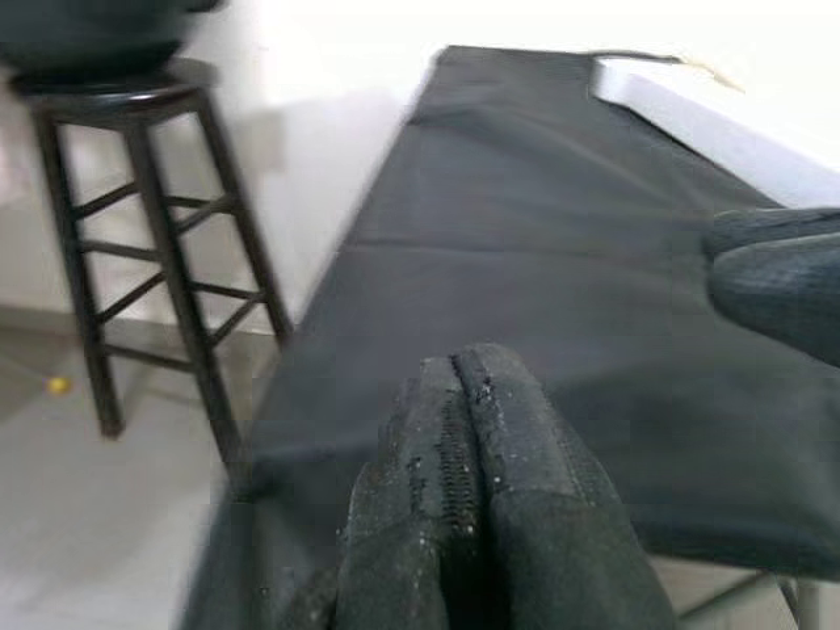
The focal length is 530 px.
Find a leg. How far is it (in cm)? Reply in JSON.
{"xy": [80, 281], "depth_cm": 88.7}
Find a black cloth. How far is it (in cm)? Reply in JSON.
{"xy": [479, 226], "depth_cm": 29.3}
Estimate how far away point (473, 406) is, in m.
0.073
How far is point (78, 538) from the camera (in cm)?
82.6
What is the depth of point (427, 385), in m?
0.078
